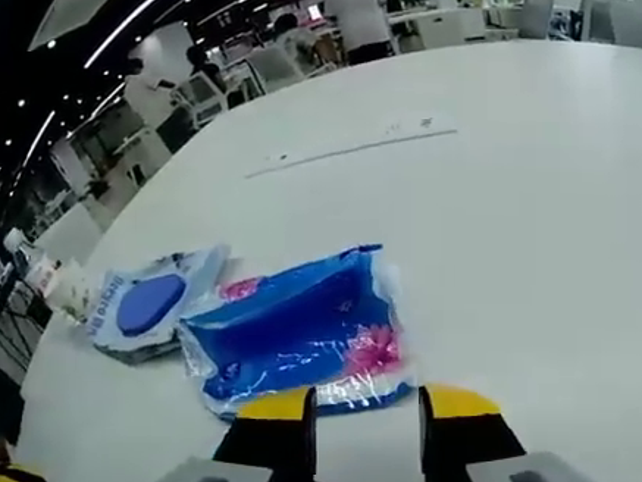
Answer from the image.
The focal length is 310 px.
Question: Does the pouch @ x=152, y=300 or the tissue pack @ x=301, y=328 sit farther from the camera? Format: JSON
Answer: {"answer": "pouch"}

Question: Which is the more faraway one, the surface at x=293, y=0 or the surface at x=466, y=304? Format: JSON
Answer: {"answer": "surface at x=293, y=0"}

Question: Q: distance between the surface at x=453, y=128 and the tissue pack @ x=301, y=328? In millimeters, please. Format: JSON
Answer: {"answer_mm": 285}

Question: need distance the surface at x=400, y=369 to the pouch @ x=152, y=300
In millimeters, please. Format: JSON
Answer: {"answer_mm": 249}

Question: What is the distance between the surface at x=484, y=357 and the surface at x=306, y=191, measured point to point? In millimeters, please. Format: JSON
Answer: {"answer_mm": 247}

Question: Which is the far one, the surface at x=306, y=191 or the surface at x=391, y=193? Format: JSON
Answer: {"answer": "surface at x=306, y=191"}

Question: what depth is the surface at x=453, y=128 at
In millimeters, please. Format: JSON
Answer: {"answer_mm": 322}

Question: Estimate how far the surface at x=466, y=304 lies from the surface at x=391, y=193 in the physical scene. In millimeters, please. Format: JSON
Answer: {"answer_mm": 137}

